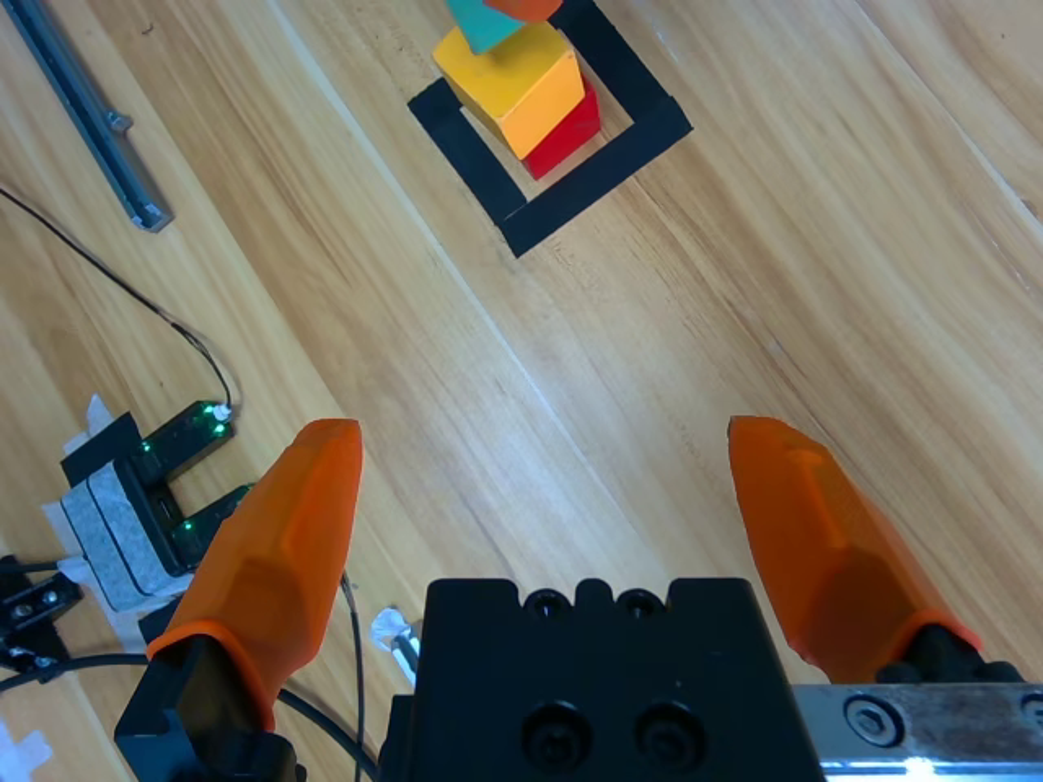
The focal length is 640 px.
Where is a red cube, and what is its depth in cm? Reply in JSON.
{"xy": [580, 123], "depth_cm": 28.4}
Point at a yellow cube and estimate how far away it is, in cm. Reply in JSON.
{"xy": [523, 85], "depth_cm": 23.2}
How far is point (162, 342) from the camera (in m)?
0.355
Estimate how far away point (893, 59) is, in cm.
28.0
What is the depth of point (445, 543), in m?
0.320
